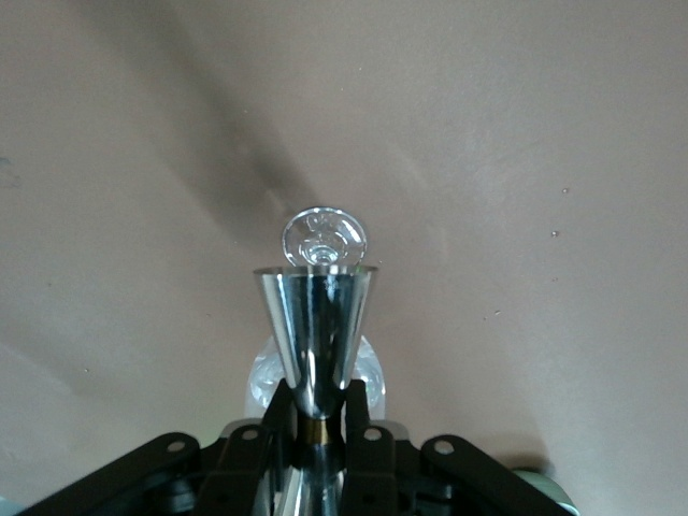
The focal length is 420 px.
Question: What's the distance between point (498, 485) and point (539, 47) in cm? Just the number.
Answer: 25.4

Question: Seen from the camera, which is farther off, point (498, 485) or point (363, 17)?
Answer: point (363, 17)

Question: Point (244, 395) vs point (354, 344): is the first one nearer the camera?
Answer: No

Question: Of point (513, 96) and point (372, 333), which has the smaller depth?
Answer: point (513, 96)

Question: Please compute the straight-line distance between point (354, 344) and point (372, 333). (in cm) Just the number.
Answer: 28.7

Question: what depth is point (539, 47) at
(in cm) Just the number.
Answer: 25.2

